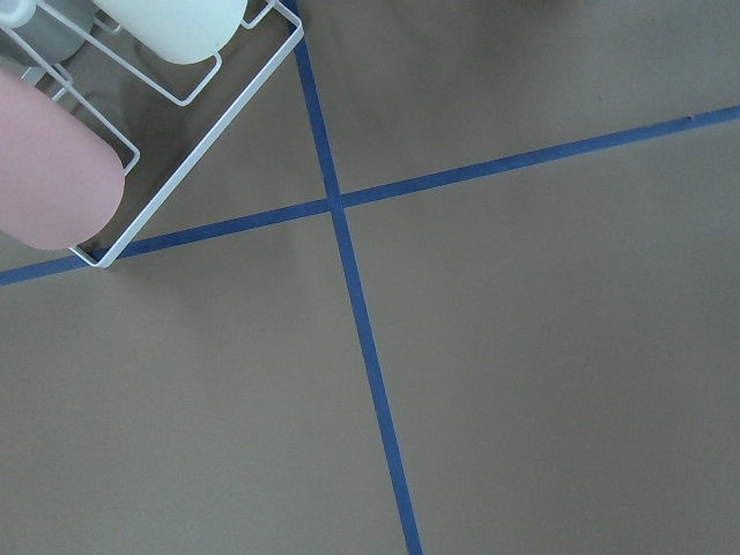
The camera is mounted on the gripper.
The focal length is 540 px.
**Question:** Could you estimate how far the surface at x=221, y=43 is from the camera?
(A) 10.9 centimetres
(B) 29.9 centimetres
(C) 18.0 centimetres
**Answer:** B

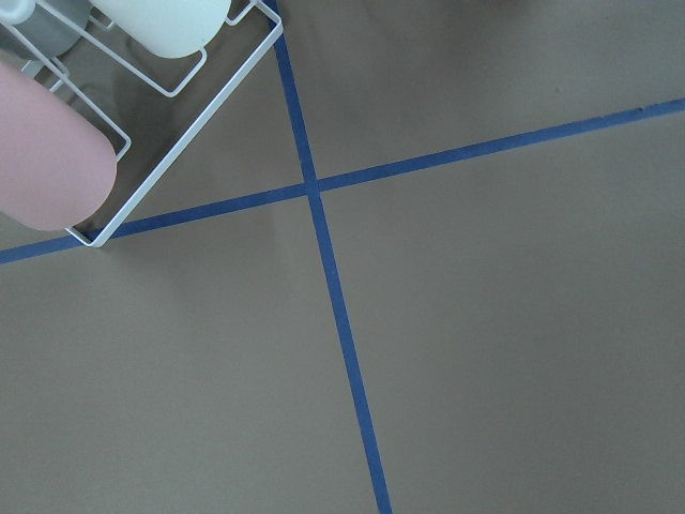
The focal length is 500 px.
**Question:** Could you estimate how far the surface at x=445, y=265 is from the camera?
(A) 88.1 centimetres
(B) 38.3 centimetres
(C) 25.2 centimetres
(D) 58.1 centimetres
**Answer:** B

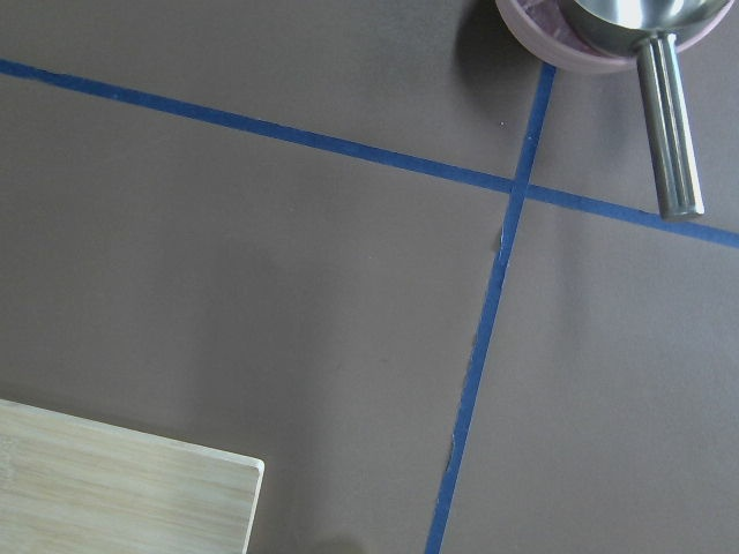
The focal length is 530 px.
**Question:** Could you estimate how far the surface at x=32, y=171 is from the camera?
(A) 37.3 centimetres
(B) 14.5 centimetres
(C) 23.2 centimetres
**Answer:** A

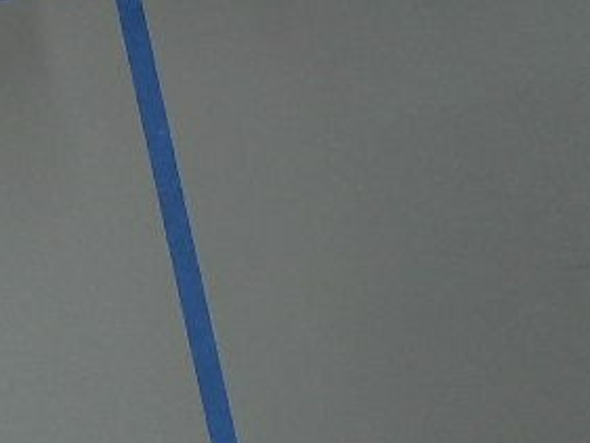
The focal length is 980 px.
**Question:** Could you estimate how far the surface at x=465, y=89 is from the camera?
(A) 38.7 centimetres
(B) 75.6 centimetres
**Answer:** A

